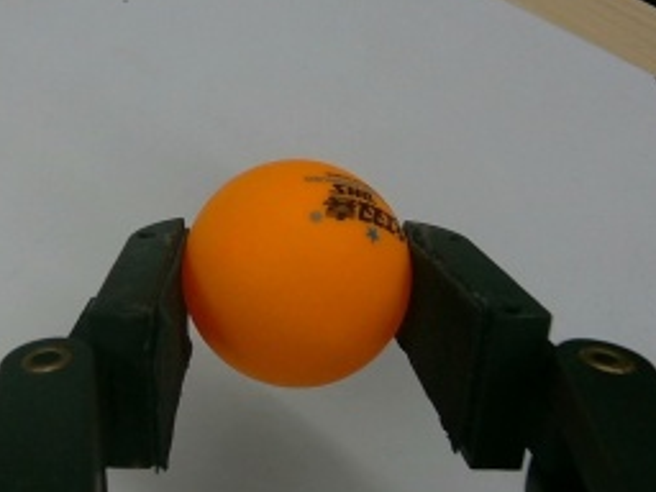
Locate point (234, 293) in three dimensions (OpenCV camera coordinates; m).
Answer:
(-0.014, 0.007, 0.080)

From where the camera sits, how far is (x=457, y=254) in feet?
0.29

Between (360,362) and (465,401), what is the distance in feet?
0.06

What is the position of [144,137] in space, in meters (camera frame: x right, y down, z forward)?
(-0.062, -0.037, 0.180)

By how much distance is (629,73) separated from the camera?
0.25 m

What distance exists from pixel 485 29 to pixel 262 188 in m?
0.20

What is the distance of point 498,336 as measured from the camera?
0.242ft

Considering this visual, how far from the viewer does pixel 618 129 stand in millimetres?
234

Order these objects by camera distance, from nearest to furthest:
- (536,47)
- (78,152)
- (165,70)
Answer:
1. (78,152)
2. (165,70)
3. (536,47)

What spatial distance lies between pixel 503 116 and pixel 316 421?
0.454 ft

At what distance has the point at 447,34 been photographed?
0.24 metres

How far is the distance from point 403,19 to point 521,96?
0.186ft

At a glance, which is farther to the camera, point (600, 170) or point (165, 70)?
point (600, 170)

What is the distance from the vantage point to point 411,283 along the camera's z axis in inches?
3.69

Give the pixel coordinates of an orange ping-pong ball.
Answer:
(295, 272)

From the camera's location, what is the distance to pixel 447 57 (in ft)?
0.76

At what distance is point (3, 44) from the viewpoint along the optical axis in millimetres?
183

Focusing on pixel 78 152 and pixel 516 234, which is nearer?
pixel 78 152
